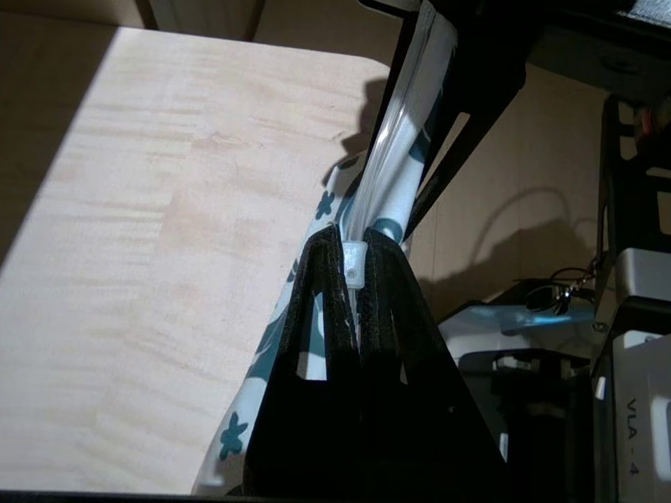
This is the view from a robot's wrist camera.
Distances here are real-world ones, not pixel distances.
Measured point to point, the spot at (105, 72) and the spot at (112, 284) are 6 inches apart.
From the viewpoint of this photo, the spot at (530, 234) is 43 inches away.
The distance between the lens and the spot at (112, 284) is 9 inches.
Between the spot at (105, 72) and the spot at (146, 212), the one more in the foreground is the spot at (146, 212).
Looking through the camera, the spot at (576, 61) is about 5 inches away.
Seen from the camera, of the spot at (116, 66) and the spot at (59, 241) the further one is the spot at (116, 66).
Taking depth into account, the spot at (576, 61) and the spot at (530, 234) are 41 inches apart.
